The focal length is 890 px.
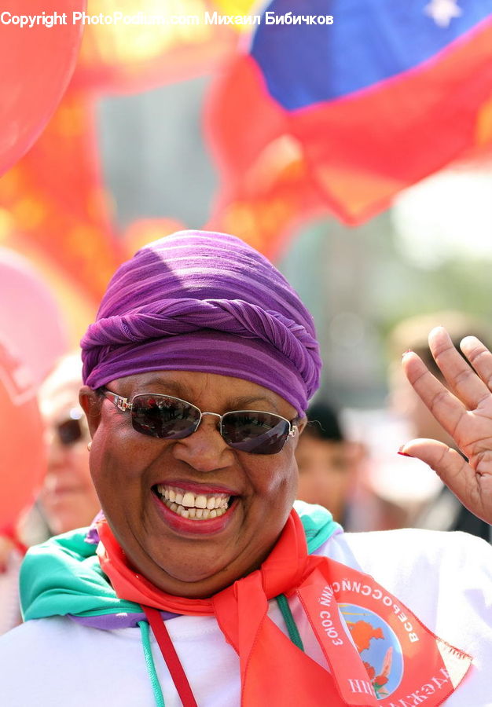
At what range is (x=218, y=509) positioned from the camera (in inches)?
71.2

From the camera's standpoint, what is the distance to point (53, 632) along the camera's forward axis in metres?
1.81

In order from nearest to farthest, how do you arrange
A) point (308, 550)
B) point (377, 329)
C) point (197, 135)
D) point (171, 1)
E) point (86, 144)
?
point (308, 550)
point (171, 1)
point (86, 144)
point (197, 135)
point (377, 329)

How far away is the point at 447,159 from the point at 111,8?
1.44 meters

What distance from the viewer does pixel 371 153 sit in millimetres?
2863

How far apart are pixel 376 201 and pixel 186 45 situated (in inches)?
51.6

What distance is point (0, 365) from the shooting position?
7.84 ft

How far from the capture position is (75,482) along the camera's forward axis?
3125mm

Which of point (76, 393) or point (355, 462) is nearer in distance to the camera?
point (76, 393)

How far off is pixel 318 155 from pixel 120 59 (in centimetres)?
117

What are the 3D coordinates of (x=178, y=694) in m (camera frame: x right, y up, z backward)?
(-0.13, -0.66, -1.71)

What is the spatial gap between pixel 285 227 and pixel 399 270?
2056 inches

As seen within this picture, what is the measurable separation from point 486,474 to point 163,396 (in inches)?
26.3

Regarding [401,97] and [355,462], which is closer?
[401,97]

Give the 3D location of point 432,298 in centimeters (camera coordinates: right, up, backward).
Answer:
(1251, 366, -5953)

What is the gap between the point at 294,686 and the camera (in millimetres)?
1692

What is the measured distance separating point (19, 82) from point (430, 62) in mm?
1517

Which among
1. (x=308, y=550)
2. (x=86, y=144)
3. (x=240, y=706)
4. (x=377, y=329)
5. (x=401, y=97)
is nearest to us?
(x=240, y=706)

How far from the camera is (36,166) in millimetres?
4445

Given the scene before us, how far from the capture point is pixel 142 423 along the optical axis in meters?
1.77

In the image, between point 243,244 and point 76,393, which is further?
point 76,393

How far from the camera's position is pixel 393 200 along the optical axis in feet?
9.41

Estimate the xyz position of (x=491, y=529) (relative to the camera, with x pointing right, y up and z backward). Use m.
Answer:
(0.88, -0.63, -3.17)
